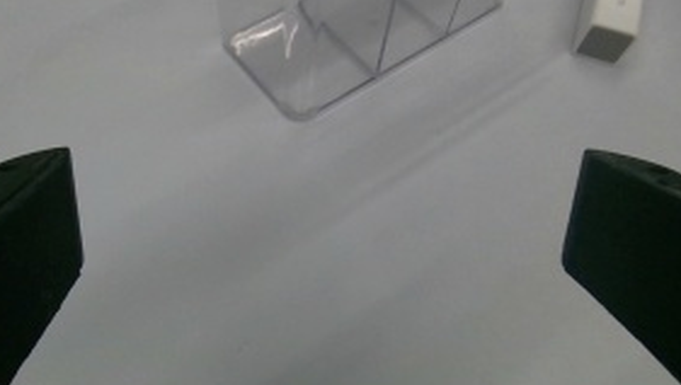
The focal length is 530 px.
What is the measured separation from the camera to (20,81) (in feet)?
0.692

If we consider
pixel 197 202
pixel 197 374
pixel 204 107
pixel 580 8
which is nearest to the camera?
pixel 197 374

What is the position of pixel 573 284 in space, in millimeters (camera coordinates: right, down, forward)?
(79, 31, 190)

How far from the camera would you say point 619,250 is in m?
0.092

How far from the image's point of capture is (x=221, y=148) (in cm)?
20.4

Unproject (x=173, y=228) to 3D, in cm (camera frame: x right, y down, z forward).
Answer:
(-6.1, 1.3, 18.6)

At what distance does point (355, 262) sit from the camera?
0.611 ft

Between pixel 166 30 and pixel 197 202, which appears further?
pixel 166 30

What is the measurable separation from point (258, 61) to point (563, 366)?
0.506ft

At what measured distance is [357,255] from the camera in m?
0.188

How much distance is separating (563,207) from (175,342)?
147 mm

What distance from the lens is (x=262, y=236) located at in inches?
7.39

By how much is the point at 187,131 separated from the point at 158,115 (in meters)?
0.015

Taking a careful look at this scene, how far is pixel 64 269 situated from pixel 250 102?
0.143 metres

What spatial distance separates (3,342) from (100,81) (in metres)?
0.171

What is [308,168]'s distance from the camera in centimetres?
20.3

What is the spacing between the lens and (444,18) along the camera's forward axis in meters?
0.226

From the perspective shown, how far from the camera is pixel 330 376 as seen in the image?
0.167 metres

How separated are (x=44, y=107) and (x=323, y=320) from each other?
0.470 feet

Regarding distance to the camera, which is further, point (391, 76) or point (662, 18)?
point (662, 18)

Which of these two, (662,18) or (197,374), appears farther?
(662,18)

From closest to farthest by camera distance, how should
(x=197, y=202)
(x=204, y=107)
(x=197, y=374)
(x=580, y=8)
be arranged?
(x=197, y=374), (x=197, y=202), (x=204, y=107), (x=580, y=8)

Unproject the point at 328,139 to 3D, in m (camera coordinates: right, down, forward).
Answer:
(-0.005, -0.021, 0.210)
